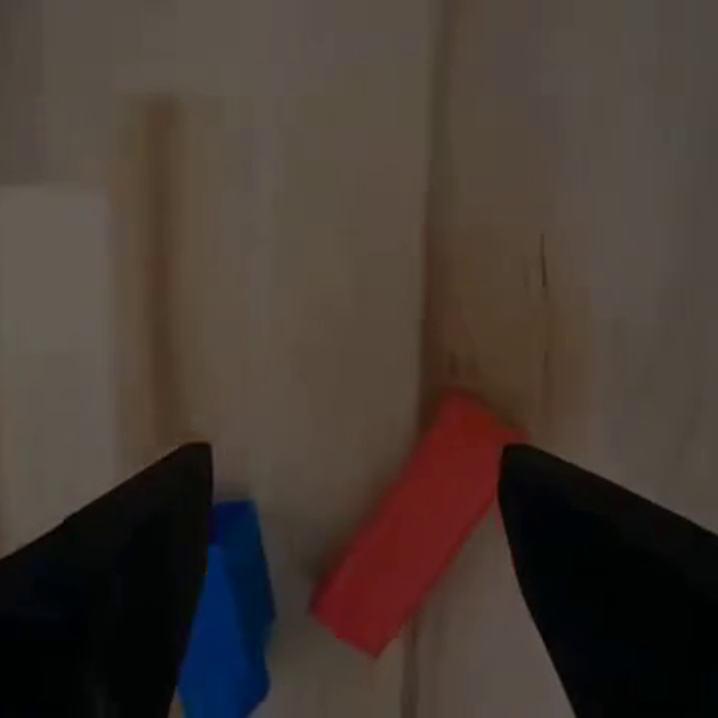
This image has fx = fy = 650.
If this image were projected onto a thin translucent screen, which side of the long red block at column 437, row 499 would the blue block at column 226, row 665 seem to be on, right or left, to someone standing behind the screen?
right

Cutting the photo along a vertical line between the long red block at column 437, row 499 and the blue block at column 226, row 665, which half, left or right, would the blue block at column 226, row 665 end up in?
left

